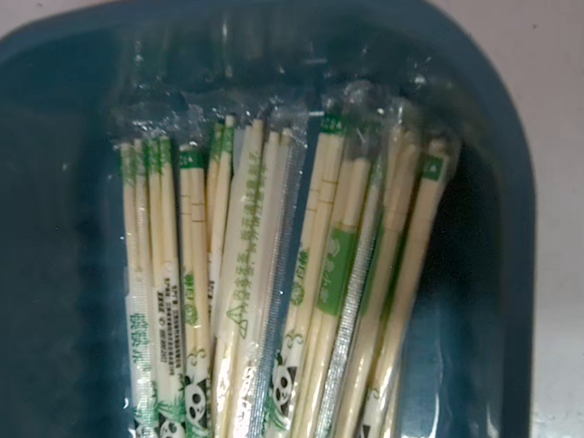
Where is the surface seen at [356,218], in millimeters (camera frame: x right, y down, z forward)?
(20, 0, 148)

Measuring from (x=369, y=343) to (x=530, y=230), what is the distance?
0.071 meters

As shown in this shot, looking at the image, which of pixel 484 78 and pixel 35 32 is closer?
pixel 484 78

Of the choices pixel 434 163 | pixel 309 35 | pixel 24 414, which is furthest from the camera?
pixel 24 414

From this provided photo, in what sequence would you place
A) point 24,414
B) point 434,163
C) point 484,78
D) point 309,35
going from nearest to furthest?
point 484,78
point 309,35
point 434,163
point 24,414

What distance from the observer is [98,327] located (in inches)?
7.45

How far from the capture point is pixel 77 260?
7.17 inches

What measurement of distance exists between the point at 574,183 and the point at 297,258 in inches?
3.54

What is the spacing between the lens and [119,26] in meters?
0.118

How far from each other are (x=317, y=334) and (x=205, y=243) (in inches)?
2.12

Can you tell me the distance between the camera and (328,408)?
0.503 feet

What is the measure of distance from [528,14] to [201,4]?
0.099 m

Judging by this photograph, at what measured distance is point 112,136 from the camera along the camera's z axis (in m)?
0.180

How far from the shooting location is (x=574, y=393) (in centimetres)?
14.2

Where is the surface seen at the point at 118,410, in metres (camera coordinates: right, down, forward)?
(-0.075, 0.077, 0.193)

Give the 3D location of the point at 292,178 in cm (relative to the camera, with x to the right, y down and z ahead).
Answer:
(0.0, -1.2, 16.2)

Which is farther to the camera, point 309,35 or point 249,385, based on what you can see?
point 249,385

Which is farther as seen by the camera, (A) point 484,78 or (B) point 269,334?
(B) point 269,334

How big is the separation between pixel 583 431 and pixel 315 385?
0.088 metres

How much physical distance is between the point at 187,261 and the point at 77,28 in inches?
3.24

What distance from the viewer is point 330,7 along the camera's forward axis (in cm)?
10.4

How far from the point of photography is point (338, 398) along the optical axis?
0.497ft

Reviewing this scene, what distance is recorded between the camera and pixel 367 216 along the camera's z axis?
0.148 metres
